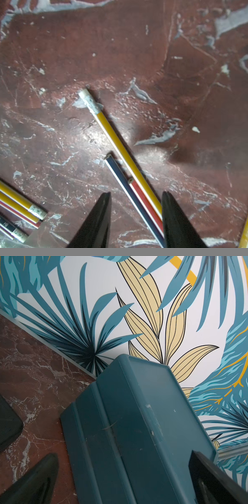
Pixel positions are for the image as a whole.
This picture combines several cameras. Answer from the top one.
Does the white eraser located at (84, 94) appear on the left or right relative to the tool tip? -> Left
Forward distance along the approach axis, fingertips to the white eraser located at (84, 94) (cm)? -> 4 cm
